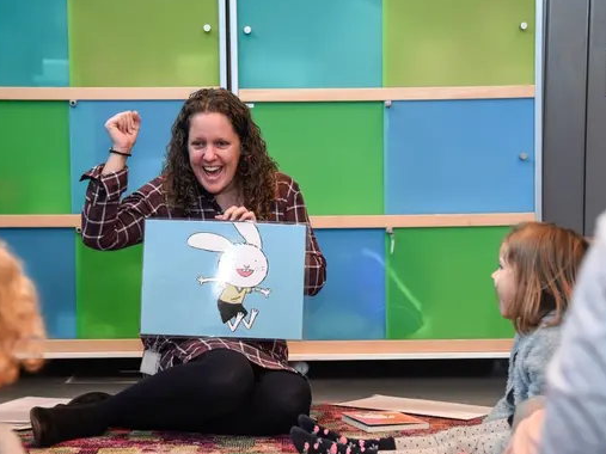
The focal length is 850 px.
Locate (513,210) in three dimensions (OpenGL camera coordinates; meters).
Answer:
(0.69, 0.05, -2.84)

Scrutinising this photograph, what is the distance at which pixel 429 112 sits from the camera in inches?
111

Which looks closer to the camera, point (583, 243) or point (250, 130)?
point (583, 243)

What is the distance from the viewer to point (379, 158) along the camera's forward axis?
2.84m

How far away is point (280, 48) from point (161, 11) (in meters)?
0.41

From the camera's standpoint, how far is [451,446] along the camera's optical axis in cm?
158

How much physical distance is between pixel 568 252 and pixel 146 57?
1.71m

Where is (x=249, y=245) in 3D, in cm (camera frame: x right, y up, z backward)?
(-13, -5, -209)

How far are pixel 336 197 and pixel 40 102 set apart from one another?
1029 millimetres

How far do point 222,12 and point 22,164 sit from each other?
2.72 ft

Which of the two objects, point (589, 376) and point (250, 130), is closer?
point (589, 376)

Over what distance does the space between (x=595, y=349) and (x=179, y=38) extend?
7.58 feet

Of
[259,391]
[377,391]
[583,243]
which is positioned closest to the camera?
[583,243]

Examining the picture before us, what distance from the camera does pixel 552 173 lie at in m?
2.84

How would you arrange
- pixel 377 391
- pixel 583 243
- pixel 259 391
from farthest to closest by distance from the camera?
pixel 377 391, pixel 259 391, pixel 583 243

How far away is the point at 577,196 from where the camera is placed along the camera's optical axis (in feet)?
9.30

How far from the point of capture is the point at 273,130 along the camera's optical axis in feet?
9.24

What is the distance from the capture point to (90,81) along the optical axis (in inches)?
109

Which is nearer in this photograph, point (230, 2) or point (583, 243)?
point (583, 243)

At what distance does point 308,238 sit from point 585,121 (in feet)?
3.81

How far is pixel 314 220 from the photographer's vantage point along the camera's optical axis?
2820mm

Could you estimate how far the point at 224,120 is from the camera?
214 cm

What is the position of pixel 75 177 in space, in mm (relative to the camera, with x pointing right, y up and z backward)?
(-752, 165, -2776)
